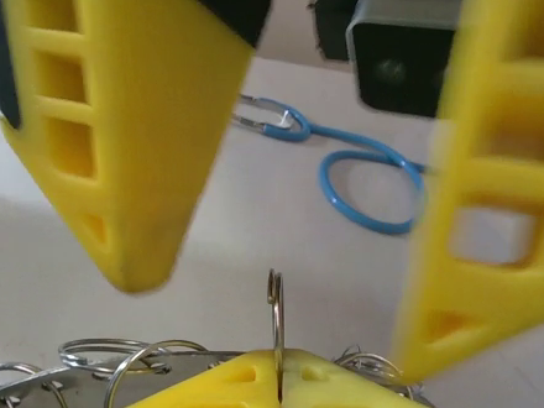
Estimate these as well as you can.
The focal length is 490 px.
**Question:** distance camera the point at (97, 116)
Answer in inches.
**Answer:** Close to 3 inches.

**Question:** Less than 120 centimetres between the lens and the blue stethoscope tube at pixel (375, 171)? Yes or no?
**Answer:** yes

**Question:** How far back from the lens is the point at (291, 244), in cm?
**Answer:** Close to 37 centimetres.

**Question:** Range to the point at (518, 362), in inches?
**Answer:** The point at (518, 362) sits about 14 inches away.

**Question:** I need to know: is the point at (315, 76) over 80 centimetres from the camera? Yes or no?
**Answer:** no

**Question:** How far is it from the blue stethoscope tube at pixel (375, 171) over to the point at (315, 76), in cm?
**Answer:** Somewhere around 20 centimetres.

